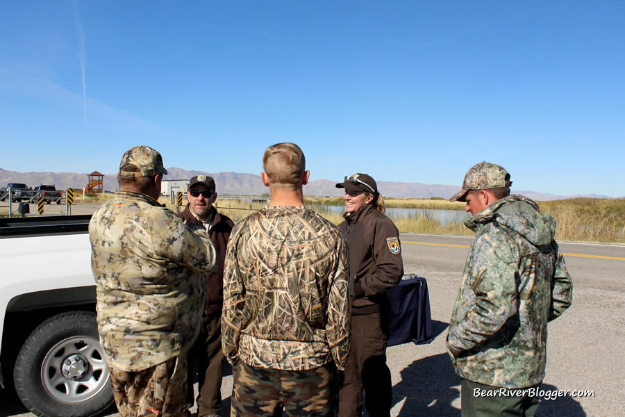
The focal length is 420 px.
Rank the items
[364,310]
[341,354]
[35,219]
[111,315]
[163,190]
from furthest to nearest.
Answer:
[163,190]
[35,219]
[364,310]
[111,315]
[341,354]

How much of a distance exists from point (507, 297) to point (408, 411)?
1.87m

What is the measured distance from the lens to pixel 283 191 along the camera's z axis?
1.94 metres

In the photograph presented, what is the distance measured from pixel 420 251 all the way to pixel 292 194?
11.3 meters

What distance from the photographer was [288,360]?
1854 millimetres

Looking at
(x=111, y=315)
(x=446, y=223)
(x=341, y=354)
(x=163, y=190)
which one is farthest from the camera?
(x=163, y=190)

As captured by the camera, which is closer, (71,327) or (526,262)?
(526,262)

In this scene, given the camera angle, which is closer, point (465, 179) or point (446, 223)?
point (465, 179)

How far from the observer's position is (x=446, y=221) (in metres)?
21.2

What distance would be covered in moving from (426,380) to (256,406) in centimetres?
269

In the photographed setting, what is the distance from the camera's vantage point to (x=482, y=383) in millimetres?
2219

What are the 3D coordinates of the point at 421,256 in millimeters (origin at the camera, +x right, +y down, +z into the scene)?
(3073, 1336, 11688)

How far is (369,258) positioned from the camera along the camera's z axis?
3217 millimetres

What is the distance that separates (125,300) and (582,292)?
8.04 metres

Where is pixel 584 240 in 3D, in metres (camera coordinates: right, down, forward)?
(10.09, 1.17, 15.45)

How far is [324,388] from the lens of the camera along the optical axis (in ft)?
6.27

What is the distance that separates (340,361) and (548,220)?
1335 millimetres

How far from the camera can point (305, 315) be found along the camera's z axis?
6.17 feet

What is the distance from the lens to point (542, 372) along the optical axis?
7.47 feet

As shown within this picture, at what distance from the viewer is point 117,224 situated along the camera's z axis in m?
2.25

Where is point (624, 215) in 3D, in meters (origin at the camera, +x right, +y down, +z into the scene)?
(16.00, 0.37, 21.33)

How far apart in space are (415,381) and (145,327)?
9.24ft

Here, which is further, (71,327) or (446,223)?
(446,223)
